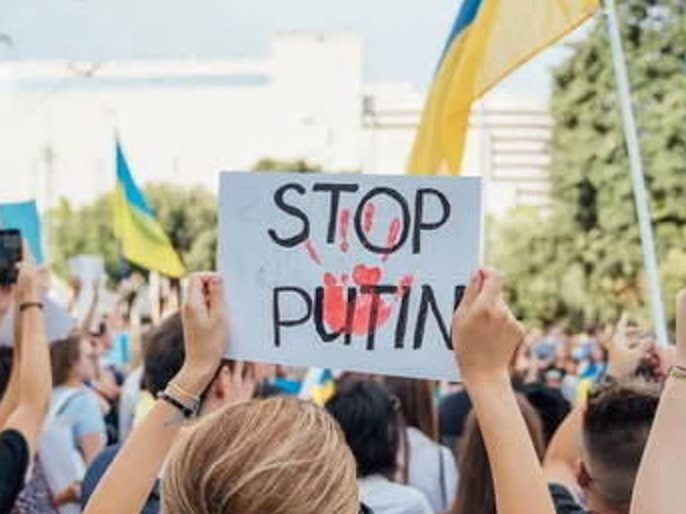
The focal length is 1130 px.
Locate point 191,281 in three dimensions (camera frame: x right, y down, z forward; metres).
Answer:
(-0.31, 0.05, 2.31)

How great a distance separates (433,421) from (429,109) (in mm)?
1972

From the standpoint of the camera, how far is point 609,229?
2677 centimetres

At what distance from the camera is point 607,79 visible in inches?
1038

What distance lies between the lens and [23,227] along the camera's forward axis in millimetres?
6475

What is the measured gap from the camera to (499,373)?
2.05 metres

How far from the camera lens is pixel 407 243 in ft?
8.09

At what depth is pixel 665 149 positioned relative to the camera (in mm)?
25017

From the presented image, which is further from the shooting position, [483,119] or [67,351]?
[483,119]

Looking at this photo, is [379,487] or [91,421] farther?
[91,421]

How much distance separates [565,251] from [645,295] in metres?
2.18

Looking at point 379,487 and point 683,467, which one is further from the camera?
point 379,487

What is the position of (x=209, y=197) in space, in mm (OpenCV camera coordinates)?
(-6592, -2950, 55309)

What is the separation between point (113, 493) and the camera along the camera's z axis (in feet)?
6.86

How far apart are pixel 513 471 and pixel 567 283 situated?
26.2 metres

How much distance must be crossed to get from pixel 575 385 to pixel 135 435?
29.0ft

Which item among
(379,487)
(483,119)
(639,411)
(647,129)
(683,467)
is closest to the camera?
(683,467)

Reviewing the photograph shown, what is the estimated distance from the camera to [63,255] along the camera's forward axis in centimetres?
5381

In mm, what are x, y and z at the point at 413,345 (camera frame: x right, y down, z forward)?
(148, 187, 2415)

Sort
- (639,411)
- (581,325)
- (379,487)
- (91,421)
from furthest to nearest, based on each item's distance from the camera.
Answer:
(581,325) > (91,421) > (379,487) > (639,411)

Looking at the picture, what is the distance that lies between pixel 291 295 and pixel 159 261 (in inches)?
325

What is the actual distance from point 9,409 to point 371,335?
2.11 meters

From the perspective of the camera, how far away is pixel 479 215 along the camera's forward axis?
2383 mm
